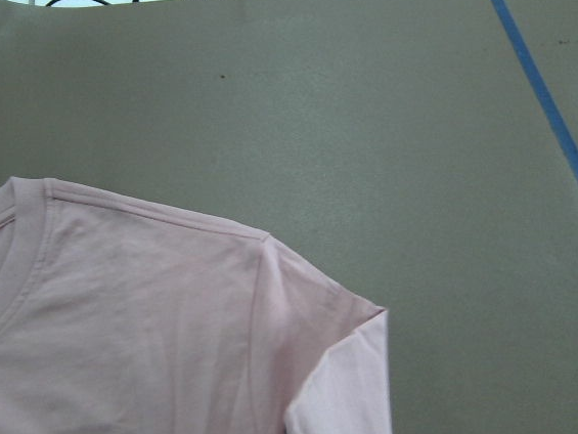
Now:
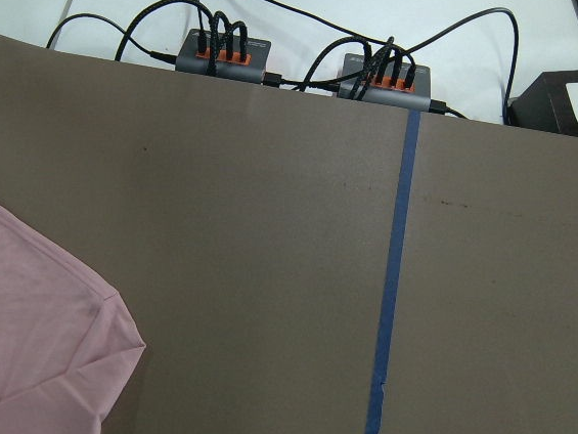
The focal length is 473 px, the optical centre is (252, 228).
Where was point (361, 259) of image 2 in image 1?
[518, 115]
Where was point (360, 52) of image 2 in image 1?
out of view
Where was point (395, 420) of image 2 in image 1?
out of view
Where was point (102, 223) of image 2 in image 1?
[212, 165]
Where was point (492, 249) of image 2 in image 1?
out of view
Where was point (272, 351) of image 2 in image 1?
[484, 237]
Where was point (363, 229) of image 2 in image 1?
[502, 88]
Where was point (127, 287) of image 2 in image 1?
[277, 224]
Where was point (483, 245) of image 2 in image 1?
out of view
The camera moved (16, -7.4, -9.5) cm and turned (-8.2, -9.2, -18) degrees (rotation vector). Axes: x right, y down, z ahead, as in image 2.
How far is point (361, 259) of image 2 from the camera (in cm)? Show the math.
Match in image 1: (518, 115)
Lens distortion: small
With the camera's turn undone = (518, 115) rotated by (8.2, 9.2, 18) degrees = (678, 140)
Parallax in x = 678 - 361 = 317 px
Pixels from centre = 678 - 252 = 426 px
Depth = (focal length * move right - pixels from centre * move ahead) / parallax = (473 * 16 - 426 * (-9.5)) / 317 = (7568 - (-4047)) / 317 = 11615 / 317 = 36.6 cm
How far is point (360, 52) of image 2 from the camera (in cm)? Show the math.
Match in image 1: out of view, so can't triangulate
Estimated depth ~ 51.9 cm
